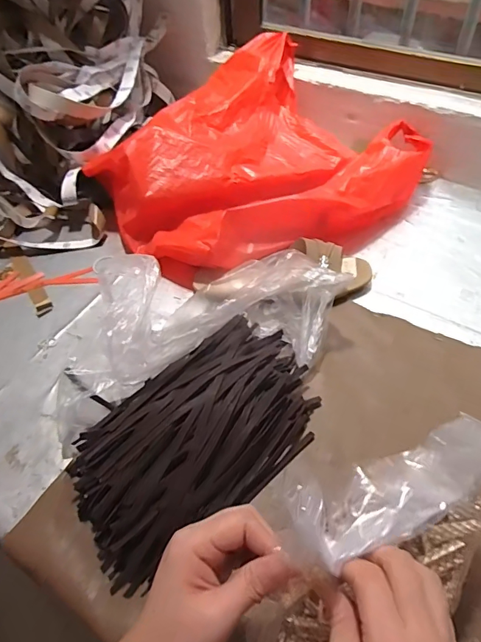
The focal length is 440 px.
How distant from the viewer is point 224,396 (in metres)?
0.453

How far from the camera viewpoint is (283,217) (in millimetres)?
611

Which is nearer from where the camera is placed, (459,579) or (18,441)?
(459,579)

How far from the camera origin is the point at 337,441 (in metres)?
0.473

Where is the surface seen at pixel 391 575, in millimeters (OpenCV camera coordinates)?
(92, 154, 269)

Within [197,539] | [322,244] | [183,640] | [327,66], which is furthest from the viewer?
[327,66]

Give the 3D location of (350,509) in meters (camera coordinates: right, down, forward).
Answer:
(0.076, 0.131, 0.308)

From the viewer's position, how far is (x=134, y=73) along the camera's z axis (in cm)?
78.4

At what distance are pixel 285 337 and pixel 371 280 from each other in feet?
0.521

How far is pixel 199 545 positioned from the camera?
0.281 meters

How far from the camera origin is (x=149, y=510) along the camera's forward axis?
0.399 m

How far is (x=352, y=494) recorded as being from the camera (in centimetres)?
31.2

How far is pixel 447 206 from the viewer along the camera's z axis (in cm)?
71.6

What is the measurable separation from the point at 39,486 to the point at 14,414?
99 millimetres

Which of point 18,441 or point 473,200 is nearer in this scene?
point 18,441

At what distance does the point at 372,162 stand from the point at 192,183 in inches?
10.73

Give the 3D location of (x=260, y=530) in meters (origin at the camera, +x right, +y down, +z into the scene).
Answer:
(0.013, 0.135, 0.285)

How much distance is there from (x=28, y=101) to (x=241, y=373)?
0.508 m

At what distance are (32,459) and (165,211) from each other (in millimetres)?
376

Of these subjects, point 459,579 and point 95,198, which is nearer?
point 459,579

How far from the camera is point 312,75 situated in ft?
2.575

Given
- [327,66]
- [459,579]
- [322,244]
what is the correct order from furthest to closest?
1. [327,66]
2. [322,244]
3. [459,579]

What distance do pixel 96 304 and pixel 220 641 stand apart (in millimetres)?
449
